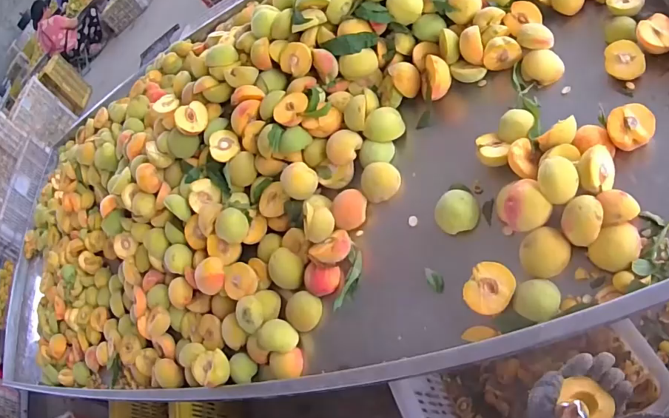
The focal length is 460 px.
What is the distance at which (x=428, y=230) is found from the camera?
628 mm

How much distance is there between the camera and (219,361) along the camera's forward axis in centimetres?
67.5

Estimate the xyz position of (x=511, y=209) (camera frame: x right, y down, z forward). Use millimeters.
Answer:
(205, 2, 503)

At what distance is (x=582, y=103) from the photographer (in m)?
0.560

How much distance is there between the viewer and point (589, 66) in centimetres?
58.9

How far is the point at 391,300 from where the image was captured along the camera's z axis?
24.45 inches

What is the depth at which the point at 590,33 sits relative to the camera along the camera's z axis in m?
0.618

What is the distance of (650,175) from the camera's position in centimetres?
47.4

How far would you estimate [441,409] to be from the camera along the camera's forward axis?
28.57 inches

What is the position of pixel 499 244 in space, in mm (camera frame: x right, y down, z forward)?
(211, 49, 560)

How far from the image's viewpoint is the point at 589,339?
23.59 inches

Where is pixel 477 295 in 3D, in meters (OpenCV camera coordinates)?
(0.163, 0.104, 0.511)
